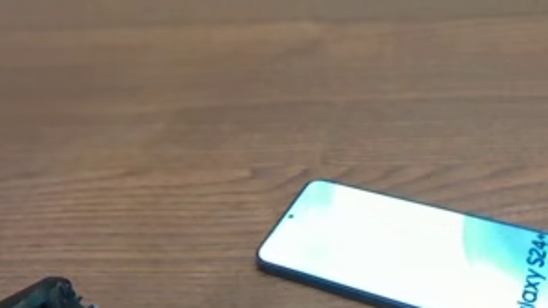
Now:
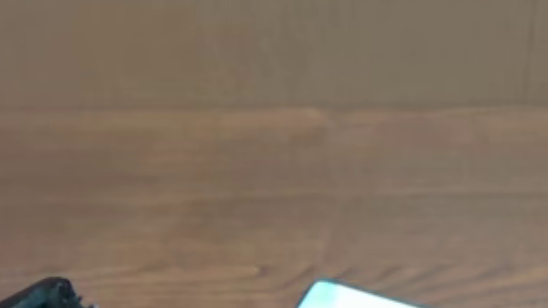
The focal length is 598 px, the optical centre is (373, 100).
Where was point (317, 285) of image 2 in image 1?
[313, 185]
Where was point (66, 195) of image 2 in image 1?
[44, 106]
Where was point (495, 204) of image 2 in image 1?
[506, 107]
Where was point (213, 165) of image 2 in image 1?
[202, 76]
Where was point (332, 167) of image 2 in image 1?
[329, 76]
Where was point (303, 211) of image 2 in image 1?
[298, 117]
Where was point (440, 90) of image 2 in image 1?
[445, 1]
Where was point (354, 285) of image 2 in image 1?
[354, 184]
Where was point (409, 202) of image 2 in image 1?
[413, 107]
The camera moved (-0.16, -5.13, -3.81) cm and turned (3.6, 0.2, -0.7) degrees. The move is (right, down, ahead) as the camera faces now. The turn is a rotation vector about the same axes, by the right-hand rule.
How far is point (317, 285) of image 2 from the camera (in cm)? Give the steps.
Same point in image 1: (313, 185)
Lens distortion: small
Without the rotation = (313, 185) rotated by (-3.6, -0.2, 0.7) degrees = (309, 223)
Parallax in y = 223 - 285 = -62 px
Pixels from centre = 223 - 100 = 123 px
Depth = (focal length * move down - pixels from centre * move ahead) / parallax = (598 * (-5.13) - 123 * (-3.81)) / (-62) = (-3067.74 - (-468.63)) / (-62) = -2599.11 / (-62) = 41.9 cm
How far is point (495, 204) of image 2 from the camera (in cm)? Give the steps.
Same point in image 1: (506, 107)
Lens distortion: small
Without the rotation = (506, 107) rotated by (-3.6, -0.2, 0.7) degrees = (504, 146)
Parallax in y = 146 - 204 = -58 px
Pixels from centre = 146 - 100 = 46 px
Depth = (focal length * move down - pixels from centre * move ahead) / parallax = (598 * (-5.13) - 46 * (-3.81)) / (-58) = (-3067.74 - (-175.26)) / (-58) = -2892.48 / (-58) = 49.9 cm
